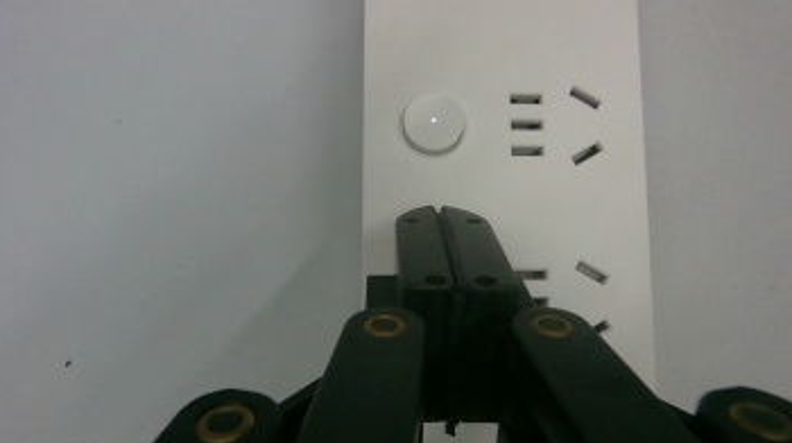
**Question:** left or right: which way should the power strip move to be centred horizontally in the shot?
**Answer:** Left

**Question:** Which way, left or right, should the power strip be dragged across the image to reach the round white button?
**Answer:** Left

**Question:** Up or down: where is the round white button in the image relative to the power strip?
**Answer:** Up

